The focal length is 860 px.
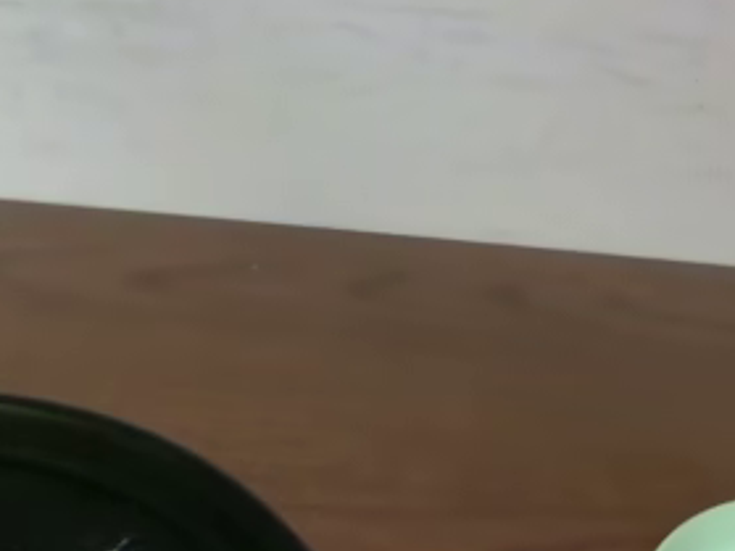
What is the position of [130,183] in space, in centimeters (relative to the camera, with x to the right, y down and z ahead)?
(-16.7, -6.4, 59.8)

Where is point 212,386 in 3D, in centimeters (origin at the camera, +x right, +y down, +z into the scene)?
(-7.9, 5.6, 42.4)

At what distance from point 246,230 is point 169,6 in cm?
15.3

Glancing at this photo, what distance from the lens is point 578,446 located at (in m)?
0.412

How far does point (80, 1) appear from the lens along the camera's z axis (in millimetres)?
547

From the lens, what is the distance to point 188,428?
39.1 cm

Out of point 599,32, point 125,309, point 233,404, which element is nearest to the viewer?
point 233,404

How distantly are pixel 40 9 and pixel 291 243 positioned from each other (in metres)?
0.220

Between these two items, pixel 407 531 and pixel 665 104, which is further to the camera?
pixel 665 104

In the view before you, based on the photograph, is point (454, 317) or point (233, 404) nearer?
point (233, 404)

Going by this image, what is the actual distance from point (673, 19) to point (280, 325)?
31.6 cm

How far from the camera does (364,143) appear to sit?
0.589 metres

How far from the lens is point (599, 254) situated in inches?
24.48

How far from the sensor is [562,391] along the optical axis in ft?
1.490

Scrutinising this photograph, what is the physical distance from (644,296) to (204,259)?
0.286 meters

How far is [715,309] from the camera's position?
0.562 meters

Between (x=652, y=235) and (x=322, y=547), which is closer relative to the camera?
(x=322, y=547)

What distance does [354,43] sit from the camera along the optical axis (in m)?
0.560

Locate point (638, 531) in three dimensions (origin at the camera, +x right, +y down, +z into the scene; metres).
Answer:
(0.115, 0.109, 0.363)

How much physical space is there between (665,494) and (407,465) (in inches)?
4.62

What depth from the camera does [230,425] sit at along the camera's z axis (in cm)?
39.6

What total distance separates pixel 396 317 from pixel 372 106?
0.507ft

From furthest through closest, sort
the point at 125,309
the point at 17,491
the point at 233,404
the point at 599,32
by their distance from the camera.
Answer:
1. the point at 599,32
2. the point at 125,309
3. the point at 233,404
4. the point at 17,491
